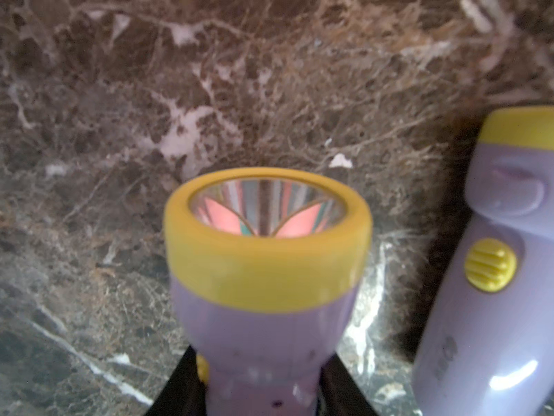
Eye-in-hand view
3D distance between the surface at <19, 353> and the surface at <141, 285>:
3.1 in
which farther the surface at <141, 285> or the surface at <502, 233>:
the surface at <141, 285>
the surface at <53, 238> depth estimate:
3.9 in
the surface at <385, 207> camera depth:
4.1 in
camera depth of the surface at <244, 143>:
3.7 in
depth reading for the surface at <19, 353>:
4.4 in
